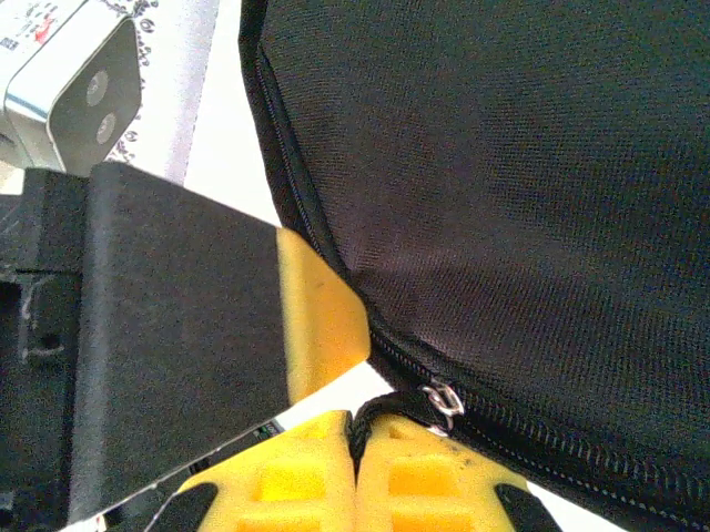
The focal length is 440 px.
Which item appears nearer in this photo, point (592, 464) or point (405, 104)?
point (592, 464)

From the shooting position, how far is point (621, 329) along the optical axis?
115mm

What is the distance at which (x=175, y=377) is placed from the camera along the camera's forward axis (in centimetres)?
7.3

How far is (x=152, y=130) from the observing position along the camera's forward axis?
51.4 centimetres

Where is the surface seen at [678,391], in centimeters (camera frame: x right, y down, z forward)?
(7.8, 2.9, 10.5)

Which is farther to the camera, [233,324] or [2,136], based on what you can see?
[2,136]

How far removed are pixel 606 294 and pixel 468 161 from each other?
0.182ft

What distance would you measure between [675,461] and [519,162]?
0.08 metres

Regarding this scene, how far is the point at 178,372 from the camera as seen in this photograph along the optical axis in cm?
7.3

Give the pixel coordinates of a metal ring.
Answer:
[445, 399]

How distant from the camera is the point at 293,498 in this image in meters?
0.07

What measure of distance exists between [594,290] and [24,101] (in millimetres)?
154

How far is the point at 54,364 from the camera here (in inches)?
2.77

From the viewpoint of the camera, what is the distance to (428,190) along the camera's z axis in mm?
146

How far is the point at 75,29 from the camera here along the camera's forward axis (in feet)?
0.38

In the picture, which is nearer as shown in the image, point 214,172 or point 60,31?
point 60,31

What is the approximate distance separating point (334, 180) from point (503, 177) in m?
0.06

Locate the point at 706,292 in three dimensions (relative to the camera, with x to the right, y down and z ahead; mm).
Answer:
(86, 5, 106)
